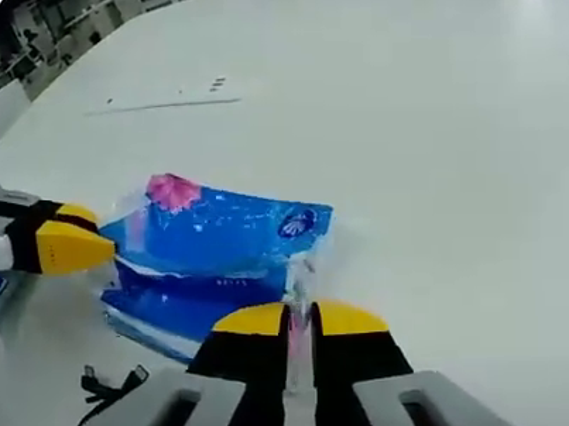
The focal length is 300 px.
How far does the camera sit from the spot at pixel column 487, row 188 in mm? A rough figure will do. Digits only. 162
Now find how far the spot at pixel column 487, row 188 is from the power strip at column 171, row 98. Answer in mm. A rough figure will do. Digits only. 336
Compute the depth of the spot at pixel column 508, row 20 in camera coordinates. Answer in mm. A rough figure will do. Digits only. 289
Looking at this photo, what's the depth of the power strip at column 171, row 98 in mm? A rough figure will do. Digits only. 321
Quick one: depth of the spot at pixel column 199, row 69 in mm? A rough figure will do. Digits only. 351
